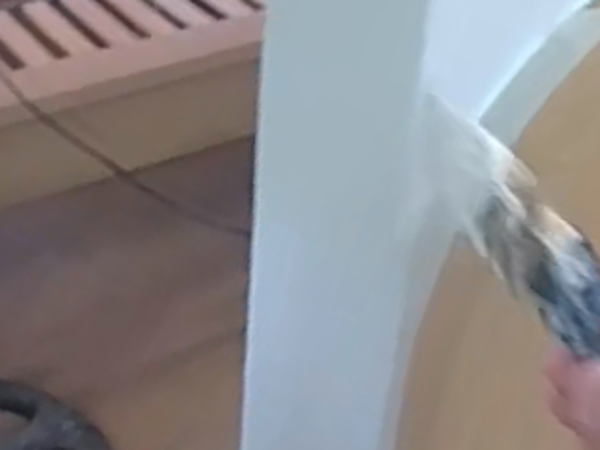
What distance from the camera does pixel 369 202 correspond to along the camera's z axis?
473 millimetres

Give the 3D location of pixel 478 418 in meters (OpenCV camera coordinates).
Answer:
(0.071, 0.078, 0.453)

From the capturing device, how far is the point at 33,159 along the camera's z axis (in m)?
1.26

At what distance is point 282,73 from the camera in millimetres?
492

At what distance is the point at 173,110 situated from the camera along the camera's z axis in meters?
1.28

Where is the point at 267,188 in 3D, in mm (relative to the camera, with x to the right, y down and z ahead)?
(-17, -18, 539)

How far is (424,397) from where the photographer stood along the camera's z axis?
0.46 metres

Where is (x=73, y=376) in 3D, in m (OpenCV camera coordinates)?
(-0.298, 0.199, 1.431)

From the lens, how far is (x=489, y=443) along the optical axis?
0.46 meters

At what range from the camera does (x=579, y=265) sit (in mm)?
323

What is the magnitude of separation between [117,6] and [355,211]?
4.029ft

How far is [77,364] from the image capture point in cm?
142.9

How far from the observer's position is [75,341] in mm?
1419
